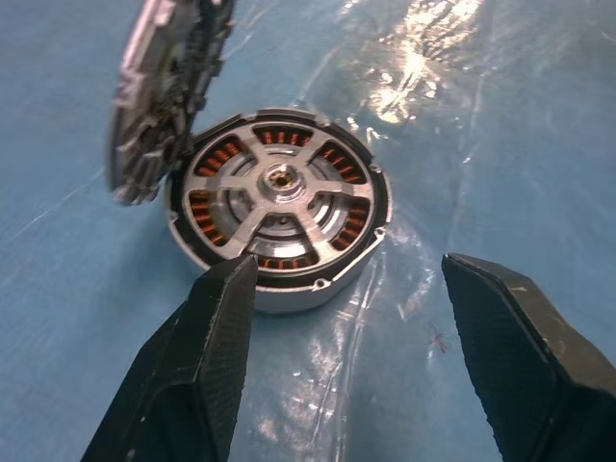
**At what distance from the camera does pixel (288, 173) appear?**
16 centimetres

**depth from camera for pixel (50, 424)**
13 centimetres

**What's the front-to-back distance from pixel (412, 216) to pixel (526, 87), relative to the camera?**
7 centimetres

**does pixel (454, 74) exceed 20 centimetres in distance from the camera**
yes

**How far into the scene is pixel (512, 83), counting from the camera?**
26 centimetres

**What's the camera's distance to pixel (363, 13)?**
28 centimetres

